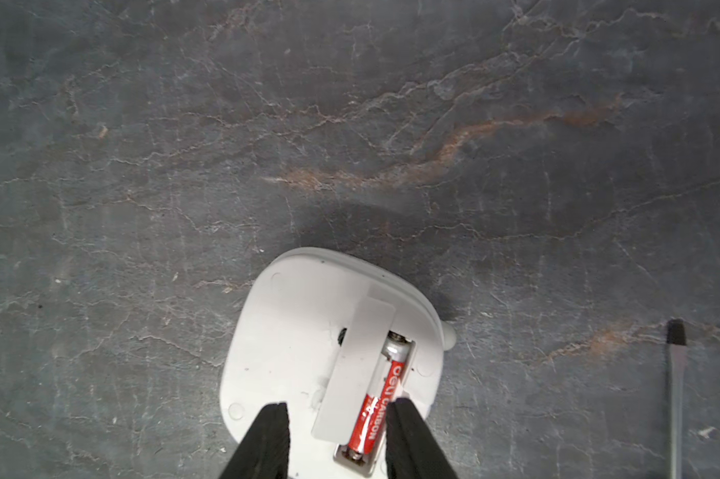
Q1. Fingertips to the red battery, what's the distance?
(A) 3cm
(B) 5cm
(C) 9cm
A1. (B) 5cm

Q2. How far ahead along the tool axis is the metal shaft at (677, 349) from the TCP?
(A) 6cm
(B) 3cm
A2. (A) 6cm

Q3. Does the metal shaft appear on the left or right relative to the tool tip?
(A) left
(B) right
A3. (B) right

